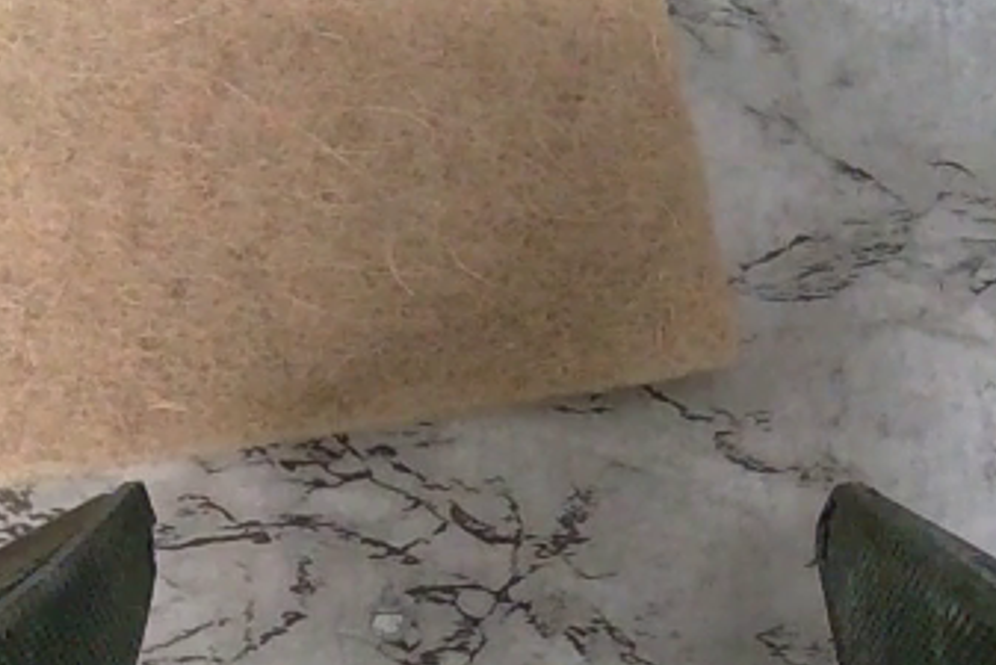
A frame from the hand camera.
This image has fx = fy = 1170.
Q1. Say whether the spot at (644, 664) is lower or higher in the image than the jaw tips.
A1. Lower

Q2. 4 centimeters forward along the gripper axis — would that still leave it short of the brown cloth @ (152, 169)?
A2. Yep

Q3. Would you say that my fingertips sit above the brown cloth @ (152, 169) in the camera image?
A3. Nope

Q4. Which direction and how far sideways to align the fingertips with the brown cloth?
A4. 5.2 centimeters to the left

